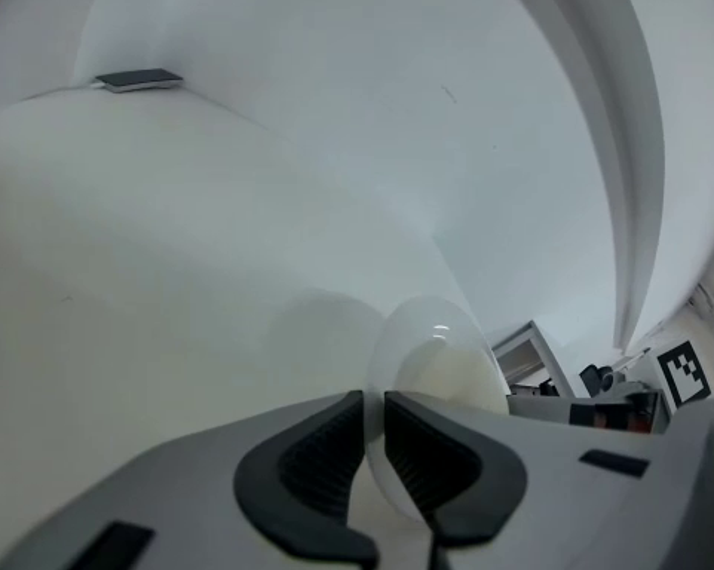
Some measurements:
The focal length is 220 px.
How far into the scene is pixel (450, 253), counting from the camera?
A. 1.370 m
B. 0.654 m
B
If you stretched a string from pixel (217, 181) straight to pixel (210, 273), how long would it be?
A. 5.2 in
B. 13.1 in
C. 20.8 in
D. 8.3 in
A
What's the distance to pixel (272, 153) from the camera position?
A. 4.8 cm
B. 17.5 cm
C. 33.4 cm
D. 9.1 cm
C
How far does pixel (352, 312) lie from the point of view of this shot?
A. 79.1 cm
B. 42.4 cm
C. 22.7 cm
C
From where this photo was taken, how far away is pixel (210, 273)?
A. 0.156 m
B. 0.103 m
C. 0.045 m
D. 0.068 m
A
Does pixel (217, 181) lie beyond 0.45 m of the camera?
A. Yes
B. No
B
